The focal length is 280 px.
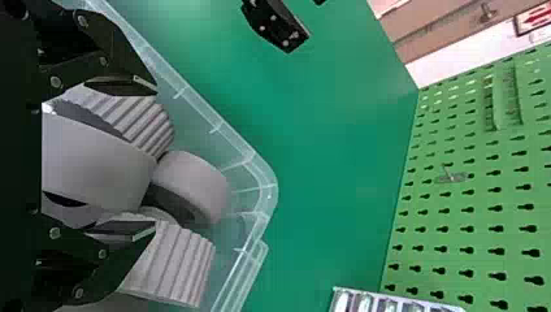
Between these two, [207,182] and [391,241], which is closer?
[207,182]

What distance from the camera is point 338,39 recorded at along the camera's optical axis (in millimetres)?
736

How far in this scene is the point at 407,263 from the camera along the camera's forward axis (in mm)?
642

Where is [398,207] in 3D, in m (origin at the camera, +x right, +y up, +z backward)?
(0.332, -0.133, -0.764)

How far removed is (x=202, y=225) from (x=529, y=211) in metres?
0.626

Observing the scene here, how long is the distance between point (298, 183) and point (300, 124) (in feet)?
0.410

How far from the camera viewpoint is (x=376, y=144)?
760 mm

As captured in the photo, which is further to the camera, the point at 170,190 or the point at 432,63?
the point at 432,63

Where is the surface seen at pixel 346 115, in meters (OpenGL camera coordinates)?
(0.171, 0.107, -0.691)

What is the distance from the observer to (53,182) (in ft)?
0.596

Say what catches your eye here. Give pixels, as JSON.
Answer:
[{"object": "clear bin", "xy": [264, 187]}]

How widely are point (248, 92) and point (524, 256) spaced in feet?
1.904

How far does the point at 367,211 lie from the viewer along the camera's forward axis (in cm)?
67.2

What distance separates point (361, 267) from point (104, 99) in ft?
1.909

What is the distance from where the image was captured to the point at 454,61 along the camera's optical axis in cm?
122.8

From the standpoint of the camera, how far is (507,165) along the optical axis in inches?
25.10

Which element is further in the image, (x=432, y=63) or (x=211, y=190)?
(x=432, y=63)

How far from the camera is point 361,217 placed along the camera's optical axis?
2.144 ft
